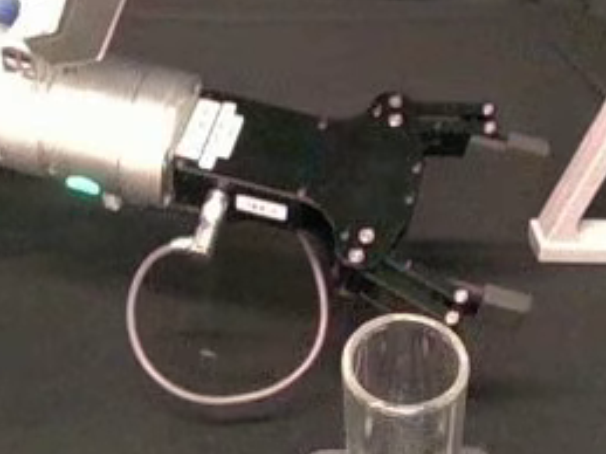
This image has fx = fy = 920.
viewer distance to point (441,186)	57.2 centimetres
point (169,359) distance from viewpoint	43.8 centimetres
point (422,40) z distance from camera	73.6 centimetres
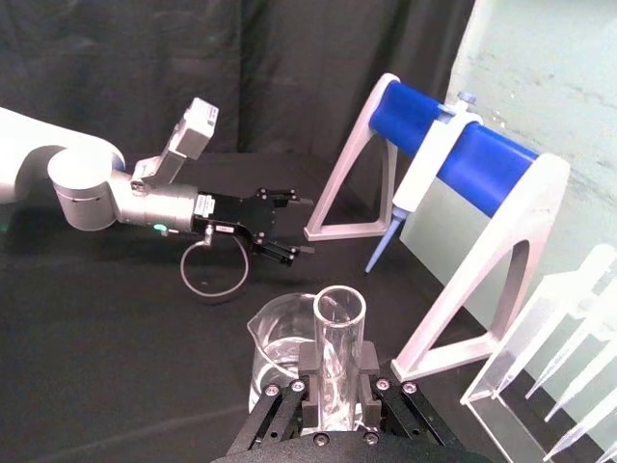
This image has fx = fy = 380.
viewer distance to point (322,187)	82.4 centimetres
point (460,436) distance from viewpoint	39.6 centimetres
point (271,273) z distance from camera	56.2 centimetres
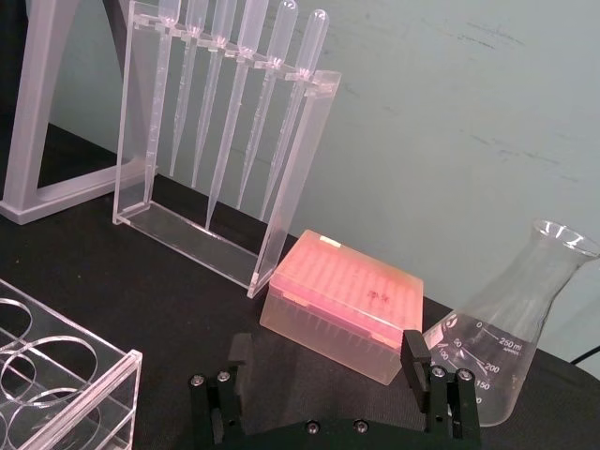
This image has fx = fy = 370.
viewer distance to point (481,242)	65.4 centimetres
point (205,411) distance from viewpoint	12.6 centimetres
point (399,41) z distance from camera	56.7 centimetres
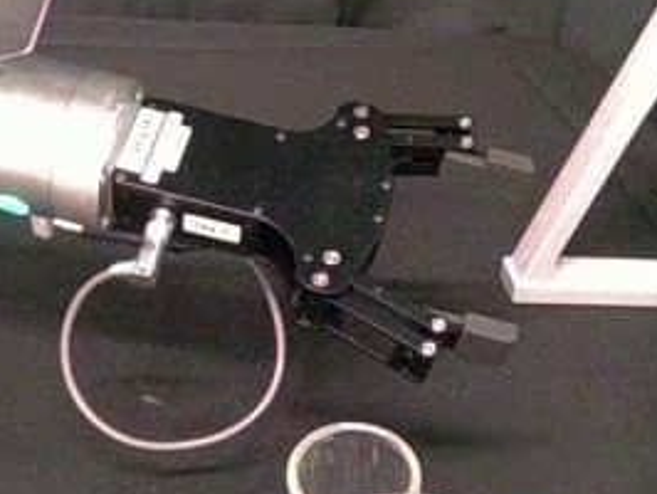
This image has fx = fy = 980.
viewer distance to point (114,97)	34.3 centimetres
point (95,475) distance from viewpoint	37.2 centimetres
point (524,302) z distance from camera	50.8 centimetres
